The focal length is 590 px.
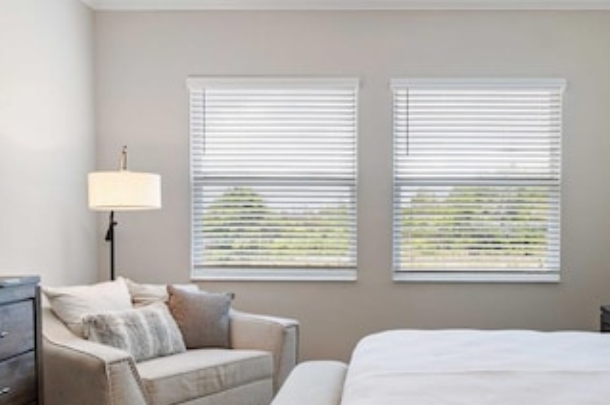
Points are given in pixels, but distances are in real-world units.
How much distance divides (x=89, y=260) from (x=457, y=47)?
9.73ft

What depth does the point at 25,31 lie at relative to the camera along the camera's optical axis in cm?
362

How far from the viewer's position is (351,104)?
423 cm

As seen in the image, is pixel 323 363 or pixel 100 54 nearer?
pixel 323 363

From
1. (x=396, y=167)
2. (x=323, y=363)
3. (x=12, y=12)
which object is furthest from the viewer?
(x=396, y=167)

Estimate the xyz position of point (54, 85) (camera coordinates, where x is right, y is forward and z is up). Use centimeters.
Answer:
(-151, 391, 71)

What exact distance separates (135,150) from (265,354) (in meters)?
1.85

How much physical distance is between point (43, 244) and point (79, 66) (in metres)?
1.27

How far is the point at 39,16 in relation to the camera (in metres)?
3.75

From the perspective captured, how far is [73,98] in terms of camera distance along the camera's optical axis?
4.14 metres

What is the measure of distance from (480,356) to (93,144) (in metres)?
3.27

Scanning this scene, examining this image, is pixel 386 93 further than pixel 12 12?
Yes

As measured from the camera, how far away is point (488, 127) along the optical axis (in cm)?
412

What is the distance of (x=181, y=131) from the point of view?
4.37m

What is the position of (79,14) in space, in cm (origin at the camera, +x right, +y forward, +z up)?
(-148, 425, 124)

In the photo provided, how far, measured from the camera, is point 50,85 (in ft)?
12.7

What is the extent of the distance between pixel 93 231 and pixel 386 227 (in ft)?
6.77

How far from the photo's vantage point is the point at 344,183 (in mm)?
4231

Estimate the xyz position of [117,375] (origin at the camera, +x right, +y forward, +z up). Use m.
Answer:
(-0.83, 2.74, -0.79)

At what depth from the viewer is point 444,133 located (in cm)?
415

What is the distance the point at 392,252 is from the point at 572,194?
52.7 inches

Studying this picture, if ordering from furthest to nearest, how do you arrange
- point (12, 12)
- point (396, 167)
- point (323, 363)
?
1. point (396, 167)
2. point (12, 12)
3. point (323, 363)
